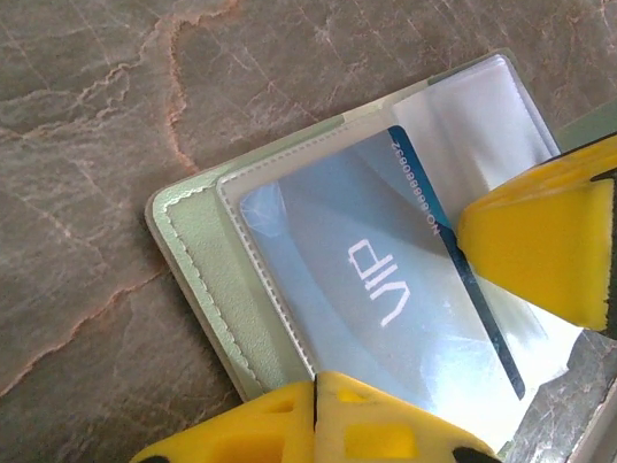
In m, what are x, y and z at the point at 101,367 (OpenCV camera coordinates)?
(-0.037, 0.025, 0.082)

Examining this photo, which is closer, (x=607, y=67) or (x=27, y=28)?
(x=27, y=28)

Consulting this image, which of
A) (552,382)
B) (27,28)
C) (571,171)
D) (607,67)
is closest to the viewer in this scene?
(27,28)

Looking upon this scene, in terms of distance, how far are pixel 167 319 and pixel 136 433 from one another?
2.1 cm

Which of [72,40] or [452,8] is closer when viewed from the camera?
[72,40]

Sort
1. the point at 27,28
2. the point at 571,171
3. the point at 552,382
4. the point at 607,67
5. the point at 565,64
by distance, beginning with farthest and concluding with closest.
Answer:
the point at 607,67
the point at 565,64
the point at 552,382
the point at 571,171
the point at 27,28

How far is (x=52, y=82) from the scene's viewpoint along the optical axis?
88 mm

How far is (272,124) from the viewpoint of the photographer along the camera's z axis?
114mm

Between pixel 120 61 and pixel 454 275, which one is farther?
pixel 454 275

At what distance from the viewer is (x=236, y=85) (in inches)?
4.35

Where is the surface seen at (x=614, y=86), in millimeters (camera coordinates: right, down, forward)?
(166, -79, 240)

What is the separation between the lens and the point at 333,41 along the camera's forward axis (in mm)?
132

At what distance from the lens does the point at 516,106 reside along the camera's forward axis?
16.4 cm

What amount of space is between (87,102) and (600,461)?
0.643ft

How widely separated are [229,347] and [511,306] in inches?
3.44

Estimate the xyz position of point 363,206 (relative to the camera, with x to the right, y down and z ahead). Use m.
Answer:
(0.014, -0.006, 0.113)

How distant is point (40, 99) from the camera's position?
0.09 metres

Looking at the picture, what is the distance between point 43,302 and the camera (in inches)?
3.13

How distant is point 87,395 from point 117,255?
2.6cm

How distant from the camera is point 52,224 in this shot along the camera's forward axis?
83mm

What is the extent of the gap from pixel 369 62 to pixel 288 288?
79 mm

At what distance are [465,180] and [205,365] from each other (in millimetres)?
95

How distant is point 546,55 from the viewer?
20.5cm
